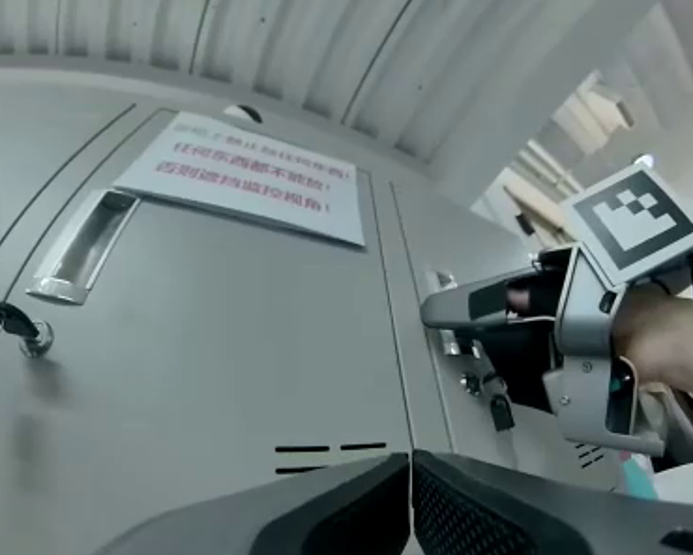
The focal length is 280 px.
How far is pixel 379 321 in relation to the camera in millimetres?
210

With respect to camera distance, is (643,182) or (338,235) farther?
(338,235)

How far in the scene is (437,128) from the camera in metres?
1.327

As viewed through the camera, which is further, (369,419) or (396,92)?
(396,92)

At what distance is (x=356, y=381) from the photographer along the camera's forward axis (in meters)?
0.171

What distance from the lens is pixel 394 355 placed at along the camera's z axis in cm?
19.5

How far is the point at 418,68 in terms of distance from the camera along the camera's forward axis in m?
1.119

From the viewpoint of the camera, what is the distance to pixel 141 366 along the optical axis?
13.1 centimetres

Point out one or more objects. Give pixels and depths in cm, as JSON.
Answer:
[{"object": "printed notice", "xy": [244, 177], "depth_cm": 25.5}]

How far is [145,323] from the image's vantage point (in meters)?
0.145

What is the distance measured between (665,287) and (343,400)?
0.194 metres

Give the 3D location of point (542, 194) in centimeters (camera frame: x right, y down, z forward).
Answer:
(307.7, -144.8, 387.0)

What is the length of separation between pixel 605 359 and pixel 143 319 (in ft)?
0.816

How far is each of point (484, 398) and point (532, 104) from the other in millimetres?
1314

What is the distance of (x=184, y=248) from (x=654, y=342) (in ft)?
0.934

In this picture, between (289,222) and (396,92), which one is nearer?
(289,222)

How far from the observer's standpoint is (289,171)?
0.289m

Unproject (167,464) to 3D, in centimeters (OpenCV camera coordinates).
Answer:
(-8.6, 8.1, 10.7)
